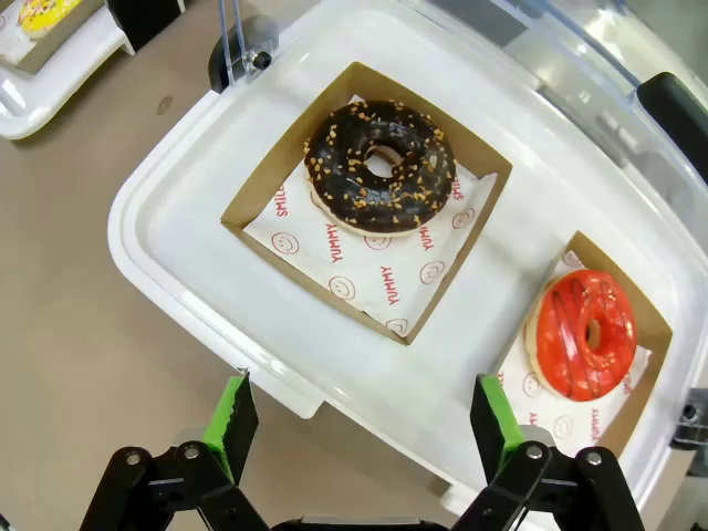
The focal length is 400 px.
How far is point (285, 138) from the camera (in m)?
0.23
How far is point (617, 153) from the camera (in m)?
0.28
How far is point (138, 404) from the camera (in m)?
0.23
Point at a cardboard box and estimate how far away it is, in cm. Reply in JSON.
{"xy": [360, 80], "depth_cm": 25.0}
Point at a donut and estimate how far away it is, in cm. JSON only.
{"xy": [374, 205], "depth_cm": 22.3}
